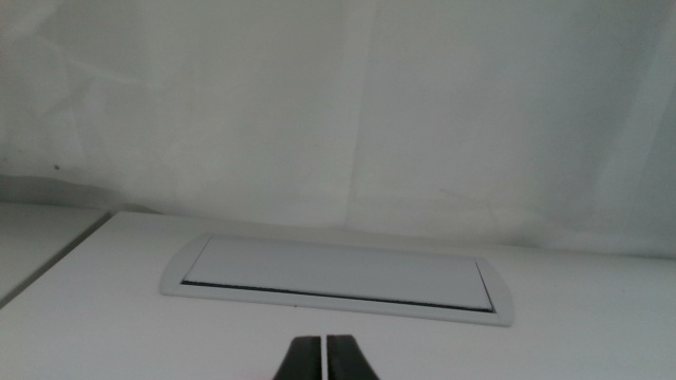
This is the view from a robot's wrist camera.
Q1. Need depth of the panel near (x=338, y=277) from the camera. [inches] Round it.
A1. 19

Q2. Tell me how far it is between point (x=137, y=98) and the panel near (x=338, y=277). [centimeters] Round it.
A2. 30

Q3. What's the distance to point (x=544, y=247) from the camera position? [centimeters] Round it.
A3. 58

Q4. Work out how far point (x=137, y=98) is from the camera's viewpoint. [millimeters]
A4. 531

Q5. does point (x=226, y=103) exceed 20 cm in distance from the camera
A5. yes

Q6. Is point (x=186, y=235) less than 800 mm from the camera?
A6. yes

